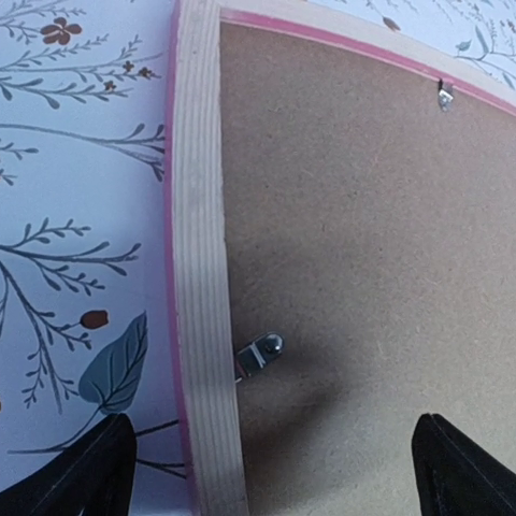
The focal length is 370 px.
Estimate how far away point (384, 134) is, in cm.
15.1
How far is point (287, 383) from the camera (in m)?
0.120
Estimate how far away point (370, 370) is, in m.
0.134
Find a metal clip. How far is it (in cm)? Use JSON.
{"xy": [266, 348], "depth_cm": 11.8}
